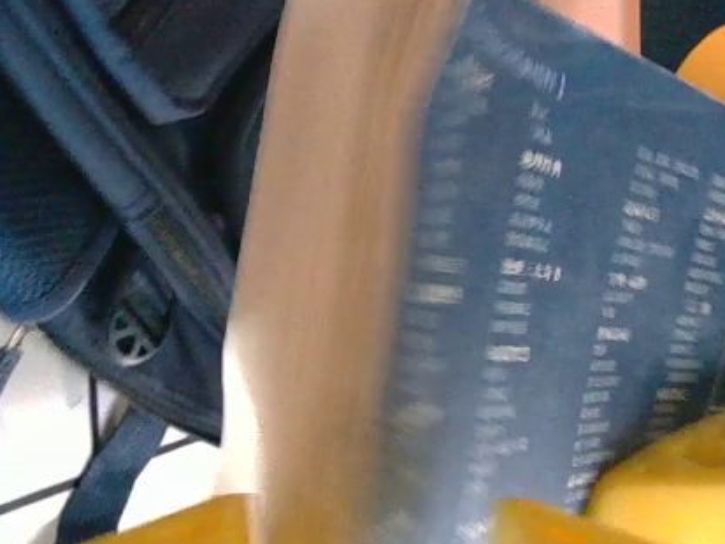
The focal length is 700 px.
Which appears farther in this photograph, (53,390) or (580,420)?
(53,390)

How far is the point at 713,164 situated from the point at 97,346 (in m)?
0.18

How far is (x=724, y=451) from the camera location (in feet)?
0.49

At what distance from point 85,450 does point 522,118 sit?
0.688 feet

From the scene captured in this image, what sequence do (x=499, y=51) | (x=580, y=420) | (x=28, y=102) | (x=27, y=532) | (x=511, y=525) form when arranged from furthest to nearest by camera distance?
(x=27, y=532)
(x=28, y=102)
(x=580, y=420)
(x=499, y=51)
(x=511, y=525)

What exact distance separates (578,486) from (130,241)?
15.8 centimetres

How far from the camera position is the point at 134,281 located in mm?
229

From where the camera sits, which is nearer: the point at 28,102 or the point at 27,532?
the point at 28,102

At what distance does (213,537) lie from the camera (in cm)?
7.7

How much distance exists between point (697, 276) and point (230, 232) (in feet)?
0.51

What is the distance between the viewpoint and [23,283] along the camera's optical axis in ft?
0.64

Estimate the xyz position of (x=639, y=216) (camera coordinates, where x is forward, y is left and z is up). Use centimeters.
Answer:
(13.5, -5.4, 1.1)

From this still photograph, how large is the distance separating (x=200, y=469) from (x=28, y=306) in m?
0.14

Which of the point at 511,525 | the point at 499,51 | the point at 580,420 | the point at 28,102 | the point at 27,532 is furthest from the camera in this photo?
the point at 27,532

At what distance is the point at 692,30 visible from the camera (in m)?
0.76

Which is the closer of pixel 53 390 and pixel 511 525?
pixel 511 525

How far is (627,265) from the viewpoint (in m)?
0.14

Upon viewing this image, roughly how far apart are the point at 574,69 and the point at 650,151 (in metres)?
0.03

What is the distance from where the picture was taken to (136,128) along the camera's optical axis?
21.4cm

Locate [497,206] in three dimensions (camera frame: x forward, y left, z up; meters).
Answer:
(0.112, -0.022, 0.011)

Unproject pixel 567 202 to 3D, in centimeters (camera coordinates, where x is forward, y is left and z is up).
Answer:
(12.2, -3.6, 1.2)

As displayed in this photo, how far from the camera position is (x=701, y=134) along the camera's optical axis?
14.3cm

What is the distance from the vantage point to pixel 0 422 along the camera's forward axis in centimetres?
22.4
